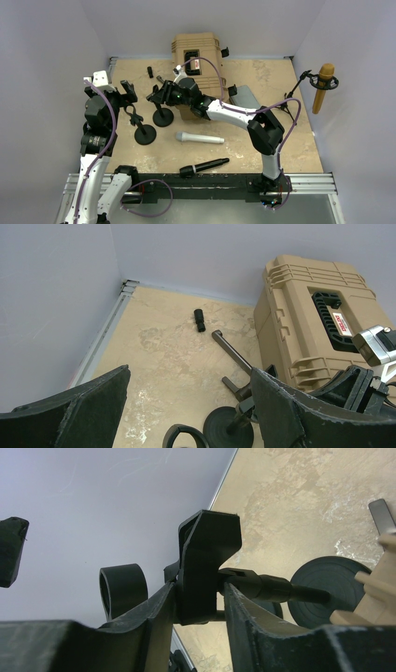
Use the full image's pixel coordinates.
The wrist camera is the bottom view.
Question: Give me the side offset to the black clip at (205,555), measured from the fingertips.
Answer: 0.5 cm right

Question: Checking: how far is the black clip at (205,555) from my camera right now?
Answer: approximately 13.5 cm

